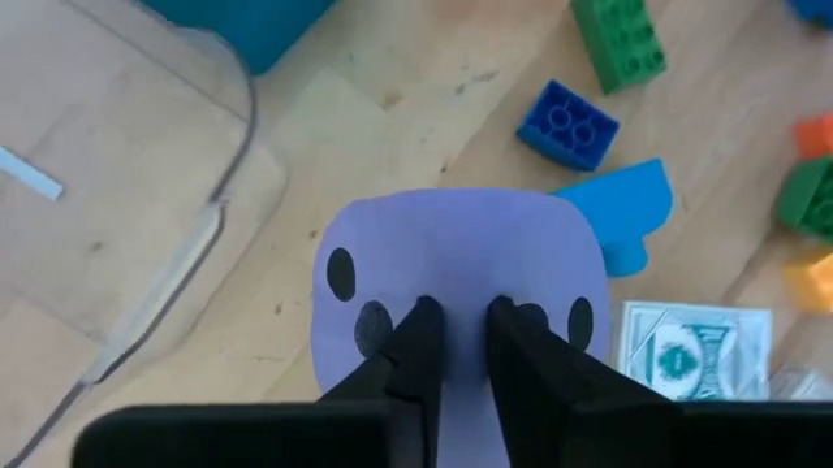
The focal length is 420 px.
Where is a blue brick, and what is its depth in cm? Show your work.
Location: (568, 130)
Opposite edges: (532, 107), (605, 153)
Span in the image = sqrt((605 - 532)^2 + (153 - 107)^2) = 86 px
True span ≈ 4.8 cm
Depth = focal length * true span / span in the image = 420 * 4.8 / 86 = 23.4 cm
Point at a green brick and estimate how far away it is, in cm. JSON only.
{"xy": [614, 21], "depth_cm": 23.8}
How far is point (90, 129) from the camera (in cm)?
23.0
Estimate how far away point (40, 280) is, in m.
0.226
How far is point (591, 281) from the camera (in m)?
0.131
